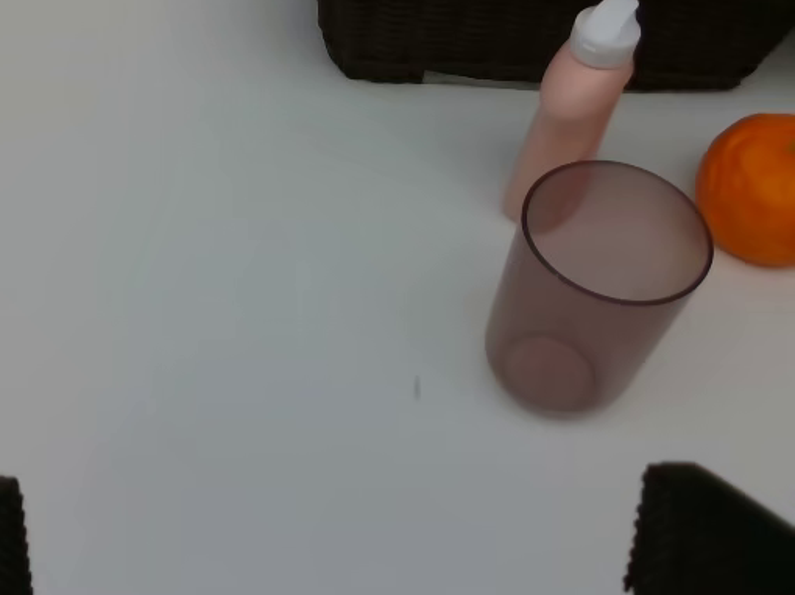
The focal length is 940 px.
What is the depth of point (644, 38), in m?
0.490
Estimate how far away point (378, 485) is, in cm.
38.9
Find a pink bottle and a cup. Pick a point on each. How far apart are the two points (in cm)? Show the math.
Pink bottle: at (585, 80), depth ≈ 40.3 cm
Cup: at (610, 256), depth ≈ 37.9 cm
Gap across the image ≈ 7.5 cm
Depth gap = 40.3 − 37.9 = 2.4 cm
Straight-line distance = √(gap across the image² + depth gap²) = √(7.5² + 2.4²) = 7.9 cm
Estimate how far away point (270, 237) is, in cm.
46.1
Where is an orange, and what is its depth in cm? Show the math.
Location: (744, 189)
Opposite edges: (745, 119), (745, 260)
Apparent span = 260 − 119 = 141 px
Physical span ≈ 6.8 cm
Distance from the camera = focal length × physical span / apparent span = 940 × 6.8 / 141 = 45.3 cm
